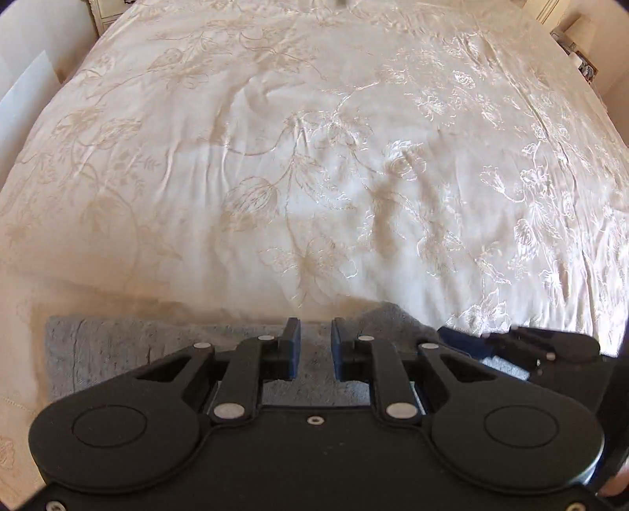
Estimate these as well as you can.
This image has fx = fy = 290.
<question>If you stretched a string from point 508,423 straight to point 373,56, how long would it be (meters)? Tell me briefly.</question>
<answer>Close to 0.531 meters.</answer>
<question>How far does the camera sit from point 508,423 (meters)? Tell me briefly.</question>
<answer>0.048 meters, roughly.</answer>
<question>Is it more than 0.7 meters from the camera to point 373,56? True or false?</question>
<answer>False</answer>
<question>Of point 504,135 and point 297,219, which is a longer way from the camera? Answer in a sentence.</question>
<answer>Point 504,135 is further.</answer>
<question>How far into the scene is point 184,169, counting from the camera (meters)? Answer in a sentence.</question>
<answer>Point 184,169 sits about 0.267 meters away.</answer>
